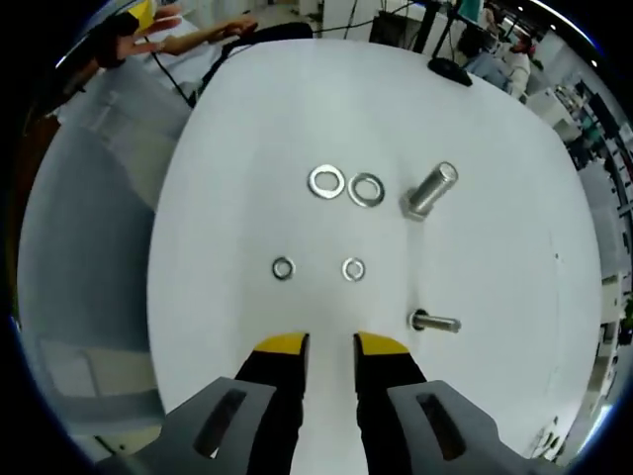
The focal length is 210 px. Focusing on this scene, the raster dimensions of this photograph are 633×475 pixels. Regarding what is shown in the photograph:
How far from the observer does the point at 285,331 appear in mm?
157

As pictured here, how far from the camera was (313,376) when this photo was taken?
0.486 feet

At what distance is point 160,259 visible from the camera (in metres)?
0.167

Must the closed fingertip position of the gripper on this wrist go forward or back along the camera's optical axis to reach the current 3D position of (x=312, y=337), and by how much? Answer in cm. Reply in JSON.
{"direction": "forward", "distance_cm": 3.2}

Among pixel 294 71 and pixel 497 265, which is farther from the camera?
pixel 294 71

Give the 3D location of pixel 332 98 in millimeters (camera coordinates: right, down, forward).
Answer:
(13, -186, 227)

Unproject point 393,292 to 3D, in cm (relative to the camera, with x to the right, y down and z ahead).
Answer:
(6.0, 4.3, 16.9)

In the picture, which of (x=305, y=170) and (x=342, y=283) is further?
(x=305, y=170)

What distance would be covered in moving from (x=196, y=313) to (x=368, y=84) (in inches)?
14.05

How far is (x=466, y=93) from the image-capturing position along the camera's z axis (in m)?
0.268

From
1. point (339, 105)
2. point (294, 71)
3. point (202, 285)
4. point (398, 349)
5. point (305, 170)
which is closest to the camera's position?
point (398, 349)

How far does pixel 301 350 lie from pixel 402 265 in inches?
4.72

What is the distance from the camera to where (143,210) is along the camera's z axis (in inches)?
7.02

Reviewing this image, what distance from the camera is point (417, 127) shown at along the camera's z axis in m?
0.222

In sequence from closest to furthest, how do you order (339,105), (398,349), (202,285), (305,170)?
(398,349)
(202,285)
(305,170)
(339,105)

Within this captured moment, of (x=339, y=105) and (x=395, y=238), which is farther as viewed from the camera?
(x=339, y=105)

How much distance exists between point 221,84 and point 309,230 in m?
0.291

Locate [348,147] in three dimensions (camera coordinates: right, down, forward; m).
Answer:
(0.027, -0.099, 0.204)

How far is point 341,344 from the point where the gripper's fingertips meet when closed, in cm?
4.0

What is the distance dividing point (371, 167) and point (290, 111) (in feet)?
0.402

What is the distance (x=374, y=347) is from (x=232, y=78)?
0.389 metres

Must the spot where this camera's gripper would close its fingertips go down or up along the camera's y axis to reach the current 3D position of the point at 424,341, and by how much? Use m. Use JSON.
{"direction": "down", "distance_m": 0.028}

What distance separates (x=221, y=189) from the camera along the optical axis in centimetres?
18.7

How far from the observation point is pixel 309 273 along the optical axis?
6.70 inches

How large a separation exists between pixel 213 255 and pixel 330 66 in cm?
32.6

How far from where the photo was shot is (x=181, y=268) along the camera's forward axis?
16.6 centimetres

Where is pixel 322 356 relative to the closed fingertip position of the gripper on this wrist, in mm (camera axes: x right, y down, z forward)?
(-4, 32, 28)
